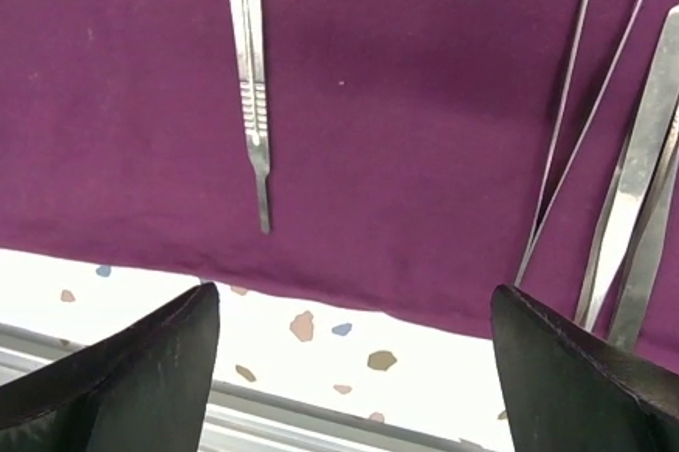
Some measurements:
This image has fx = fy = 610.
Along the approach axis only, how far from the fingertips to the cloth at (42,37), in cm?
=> Measured along the approach axis, the fingertips are short of the cloth at (42,37) by 11.5cm.
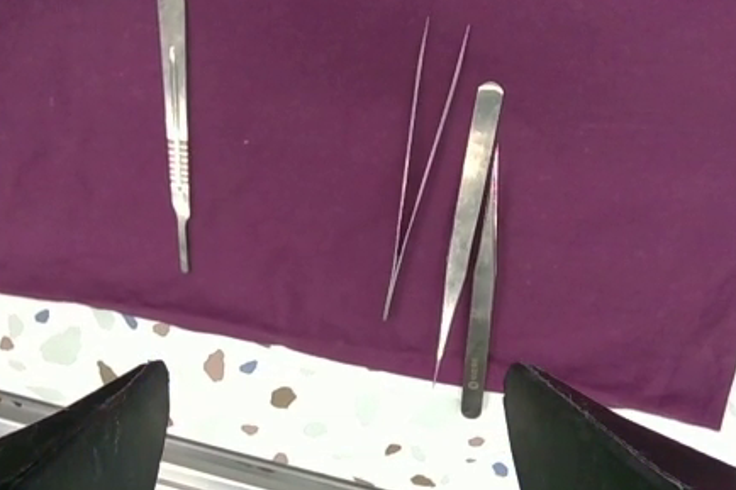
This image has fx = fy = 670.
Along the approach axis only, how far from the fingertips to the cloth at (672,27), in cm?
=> Measured along the approach axis, the fingertips are short of the cloth at (672,27) by 14.7cm.
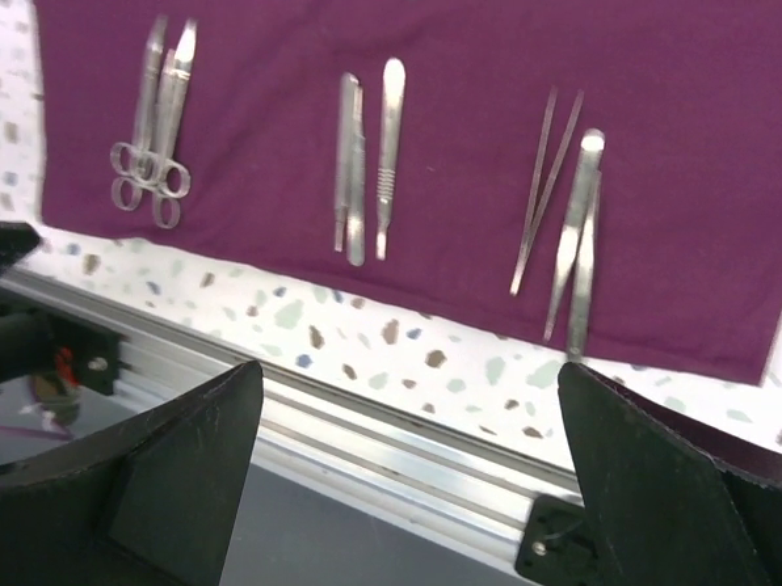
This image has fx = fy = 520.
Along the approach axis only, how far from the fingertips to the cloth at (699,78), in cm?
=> Measured along the approach axis, the fingertips are short of the cloth at (699,78) by 19.7cm.
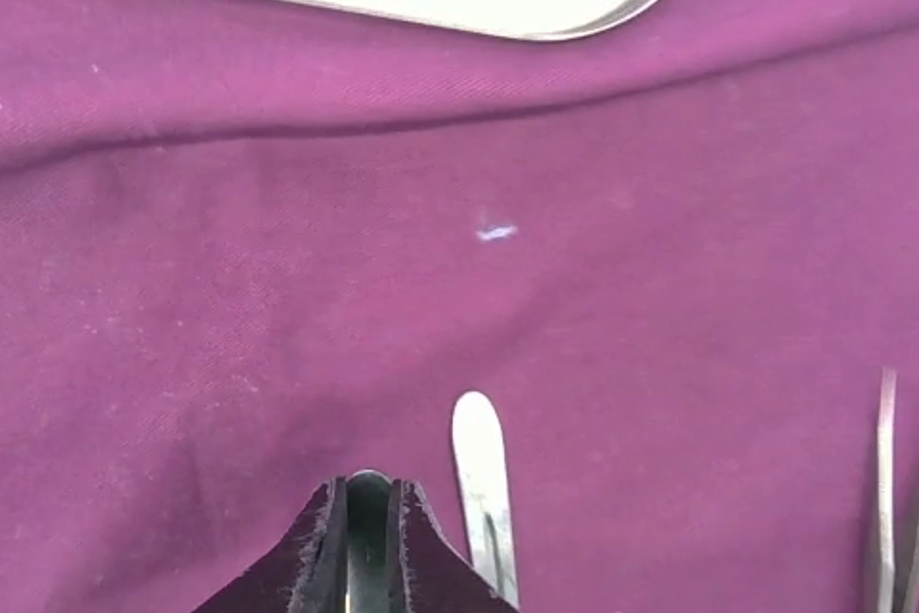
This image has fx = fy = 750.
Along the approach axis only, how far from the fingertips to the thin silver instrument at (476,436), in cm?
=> Measured along the approach axis, the fingertips are short of the thin silver instrument at (476,436) by 2.7cm.
